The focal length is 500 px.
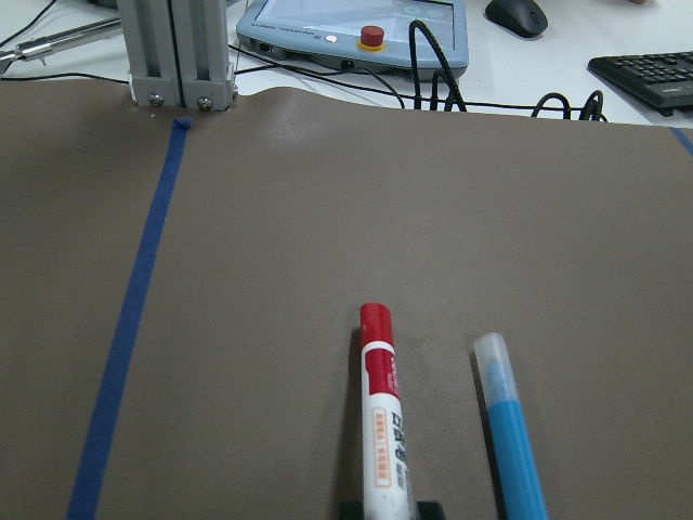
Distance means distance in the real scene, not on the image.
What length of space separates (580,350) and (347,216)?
0.150 meters

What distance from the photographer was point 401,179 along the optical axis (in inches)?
13.32

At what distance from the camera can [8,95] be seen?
1.155 feet

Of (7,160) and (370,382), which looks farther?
(7,160)

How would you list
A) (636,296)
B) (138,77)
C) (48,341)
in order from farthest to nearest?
(138,77)
(636,296)
(48,341)

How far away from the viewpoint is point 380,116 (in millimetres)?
389

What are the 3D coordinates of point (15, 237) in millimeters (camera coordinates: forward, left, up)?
(267, 177, 11)

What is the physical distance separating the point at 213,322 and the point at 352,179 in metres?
0.139

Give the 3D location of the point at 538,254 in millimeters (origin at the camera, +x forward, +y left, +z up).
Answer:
(304, -117, 3)

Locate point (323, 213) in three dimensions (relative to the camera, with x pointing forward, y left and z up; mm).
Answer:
(306, 14, 27)

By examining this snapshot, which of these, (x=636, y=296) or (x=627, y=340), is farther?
(x=636, y=296)

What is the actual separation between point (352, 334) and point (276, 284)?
49 mm

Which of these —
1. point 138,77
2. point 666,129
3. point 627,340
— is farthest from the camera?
point 666,129

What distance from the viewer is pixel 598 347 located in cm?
26.1

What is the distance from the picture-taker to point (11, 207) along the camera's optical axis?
0.924 feet

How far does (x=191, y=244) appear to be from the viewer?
278mm

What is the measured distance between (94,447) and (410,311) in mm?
157

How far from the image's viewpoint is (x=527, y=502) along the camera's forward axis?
192 mm

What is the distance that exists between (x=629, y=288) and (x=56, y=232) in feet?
1.072

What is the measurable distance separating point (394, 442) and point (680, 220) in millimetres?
287

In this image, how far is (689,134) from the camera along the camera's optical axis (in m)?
0.425

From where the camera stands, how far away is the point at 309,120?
0.367m

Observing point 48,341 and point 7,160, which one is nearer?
point 48,341
